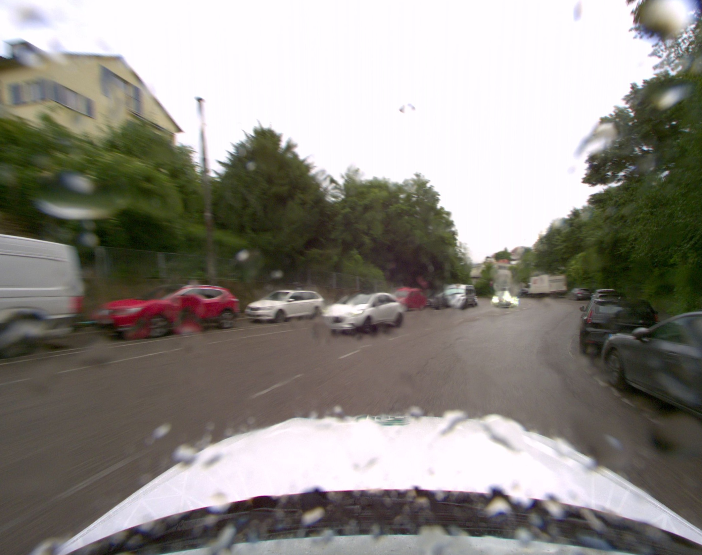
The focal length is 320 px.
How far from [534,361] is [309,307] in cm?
1134

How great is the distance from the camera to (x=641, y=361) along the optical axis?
4273 mm

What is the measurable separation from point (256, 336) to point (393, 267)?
2657 centimetres

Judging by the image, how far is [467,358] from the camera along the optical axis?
6892 millimetres

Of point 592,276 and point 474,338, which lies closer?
point 474,338

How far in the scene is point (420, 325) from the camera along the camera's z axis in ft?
43.7

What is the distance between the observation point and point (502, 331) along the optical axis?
37.2 feet

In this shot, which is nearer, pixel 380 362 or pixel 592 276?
pixel 380 362

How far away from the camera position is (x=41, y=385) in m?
5.36

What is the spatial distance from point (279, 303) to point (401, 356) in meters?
8.74

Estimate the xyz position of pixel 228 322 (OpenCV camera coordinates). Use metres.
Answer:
(-4.61, 1.69, 12.62)

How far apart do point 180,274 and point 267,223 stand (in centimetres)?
533

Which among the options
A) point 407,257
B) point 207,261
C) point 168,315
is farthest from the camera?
point 407,257

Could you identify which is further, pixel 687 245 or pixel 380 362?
pixel 687 245

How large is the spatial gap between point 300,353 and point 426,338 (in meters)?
4.25

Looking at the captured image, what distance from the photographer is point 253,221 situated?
18.9 meters

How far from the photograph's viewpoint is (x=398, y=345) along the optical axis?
8.70 m

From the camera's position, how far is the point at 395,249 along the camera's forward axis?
33426 mm

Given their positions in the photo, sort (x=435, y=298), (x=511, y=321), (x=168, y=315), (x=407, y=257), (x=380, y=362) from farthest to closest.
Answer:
(x=407, y=257)
(x=435, y=298)
(x=511, y=321)
(x=168, y=315)
(x=380, y=362)

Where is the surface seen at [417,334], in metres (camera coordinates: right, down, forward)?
(2.26, 1.89, 10.52)

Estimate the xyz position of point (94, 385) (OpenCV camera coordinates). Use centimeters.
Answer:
(-392, 165, 524)

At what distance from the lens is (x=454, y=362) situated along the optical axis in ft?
22.1

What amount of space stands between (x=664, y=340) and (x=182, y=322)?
38.8ft
